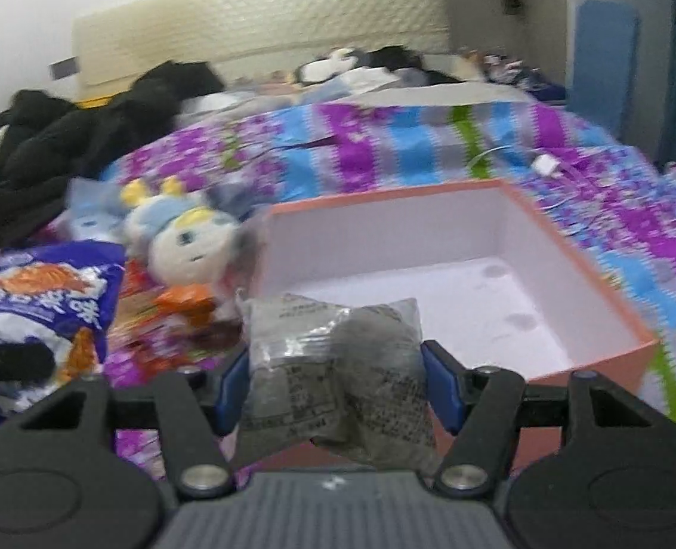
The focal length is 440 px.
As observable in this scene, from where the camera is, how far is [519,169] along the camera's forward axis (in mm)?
828

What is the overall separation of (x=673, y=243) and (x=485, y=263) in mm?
318

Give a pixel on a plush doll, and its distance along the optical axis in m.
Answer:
(192, 239), 0.551 m

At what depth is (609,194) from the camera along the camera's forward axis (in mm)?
701

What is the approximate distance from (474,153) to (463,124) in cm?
7.2

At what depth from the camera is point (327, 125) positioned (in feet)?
2.756

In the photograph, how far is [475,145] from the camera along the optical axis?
83.4 cm

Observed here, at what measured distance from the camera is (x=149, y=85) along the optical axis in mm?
1043

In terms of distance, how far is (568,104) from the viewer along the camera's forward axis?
5.630 ft

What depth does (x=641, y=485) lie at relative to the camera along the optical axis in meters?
0.048

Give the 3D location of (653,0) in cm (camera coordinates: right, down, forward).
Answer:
(157.3, -131.8, 144.7)

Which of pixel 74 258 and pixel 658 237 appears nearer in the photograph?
pixel 74 258

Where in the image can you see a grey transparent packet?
[335,376]

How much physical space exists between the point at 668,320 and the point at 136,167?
922mm

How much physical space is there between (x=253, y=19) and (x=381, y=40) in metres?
0.612

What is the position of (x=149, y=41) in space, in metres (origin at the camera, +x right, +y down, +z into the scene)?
(-0.897, -1.088, 1.746)

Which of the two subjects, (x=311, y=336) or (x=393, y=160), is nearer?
(x=311, y=336)

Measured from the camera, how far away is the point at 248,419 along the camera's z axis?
0.399 feet

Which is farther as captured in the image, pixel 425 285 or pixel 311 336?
pixel 425 285

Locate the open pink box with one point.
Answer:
(598, 293)
